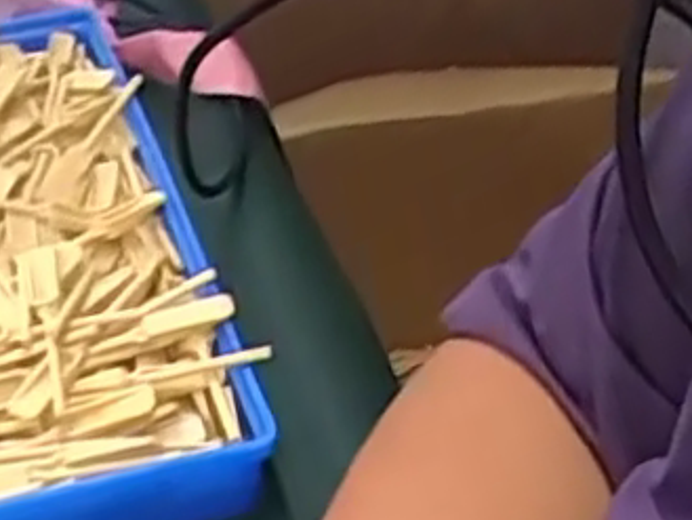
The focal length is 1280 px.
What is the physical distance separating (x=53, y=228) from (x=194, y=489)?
0.148 metres

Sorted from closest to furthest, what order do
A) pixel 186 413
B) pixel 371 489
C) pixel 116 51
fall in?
pixel 371 489, pixel 186 413, pixel 116 51

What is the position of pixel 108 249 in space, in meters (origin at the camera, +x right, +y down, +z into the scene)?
(-0.099, -0.004, 0.528)

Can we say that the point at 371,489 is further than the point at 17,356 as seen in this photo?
No

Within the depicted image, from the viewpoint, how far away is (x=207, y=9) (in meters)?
1.132

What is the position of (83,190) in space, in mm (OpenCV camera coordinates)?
(-115, -30, 553)

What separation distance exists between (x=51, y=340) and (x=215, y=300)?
6.4 cm

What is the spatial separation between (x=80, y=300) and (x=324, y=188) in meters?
0.449

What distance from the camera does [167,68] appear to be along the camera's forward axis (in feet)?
2.204

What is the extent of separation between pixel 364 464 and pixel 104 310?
0.140m

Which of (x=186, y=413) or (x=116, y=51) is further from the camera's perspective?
(x=116, y=51)

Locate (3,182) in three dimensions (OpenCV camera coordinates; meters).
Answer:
(-0.147, -0.033, 0.539)

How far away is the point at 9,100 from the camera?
1.908 feet

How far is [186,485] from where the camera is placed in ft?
1.458

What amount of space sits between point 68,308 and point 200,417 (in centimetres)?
6.6

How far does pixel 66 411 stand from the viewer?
1.508 ft

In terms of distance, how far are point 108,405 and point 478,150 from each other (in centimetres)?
57.1

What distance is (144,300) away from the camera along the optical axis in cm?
51.6

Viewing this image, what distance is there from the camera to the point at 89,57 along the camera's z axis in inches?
25.42

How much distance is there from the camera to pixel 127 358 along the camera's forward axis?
19.18 inches

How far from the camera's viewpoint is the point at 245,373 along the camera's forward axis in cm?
46.9

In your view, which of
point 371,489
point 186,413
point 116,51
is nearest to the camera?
point 371,489

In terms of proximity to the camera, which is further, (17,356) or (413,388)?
(17,356)
